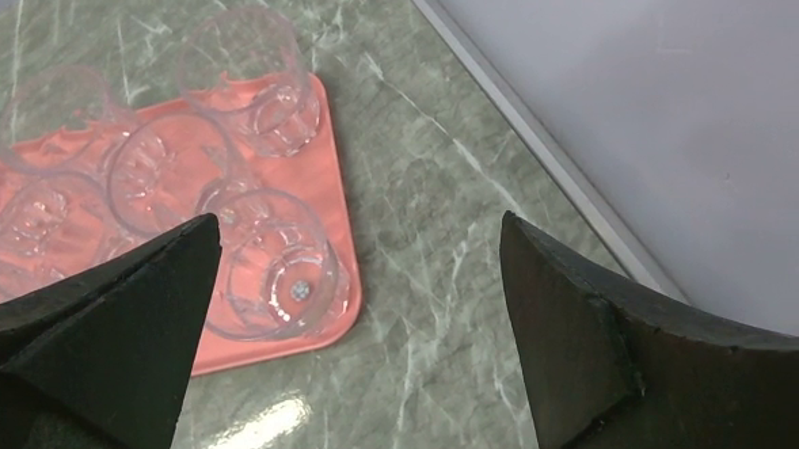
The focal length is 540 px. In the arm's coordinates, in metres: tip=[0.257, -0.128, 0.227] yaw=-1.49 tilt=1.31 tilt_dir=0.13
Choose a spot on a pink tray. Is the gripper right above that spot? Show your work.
Pink tray: at (308, 175)
Going straight down, the gripper lands at: (439, 330)
Gap right in the picture: about -0.092 m
Gap up in the picture: about 0.115 m
Picture right, in the arm's axes = (cos(yaw), sin(yaw)) = (cos(-1.49), sin(-1.49)) = (0.081, -0.997)
Picture up, in the arm's axes = (-sin(yaw), cos(yaw)) = (0.997, 0.081)
Move = gap right * picture right + gap up * picture up = -0.092 * (0.081, -0.997) + 0.115 * (0.997, 0.081) = (0.107, 0.101) m
Goal = tip + move = (0.257, -0.128) + (0.107, 0.101) = (0.364, -0.027) m
Distance to move = sqrt(0.107^2 + 0.101^2) = 0.147 m
Lined up (within 0.02 m)? 0.147 >= 0.02, so no
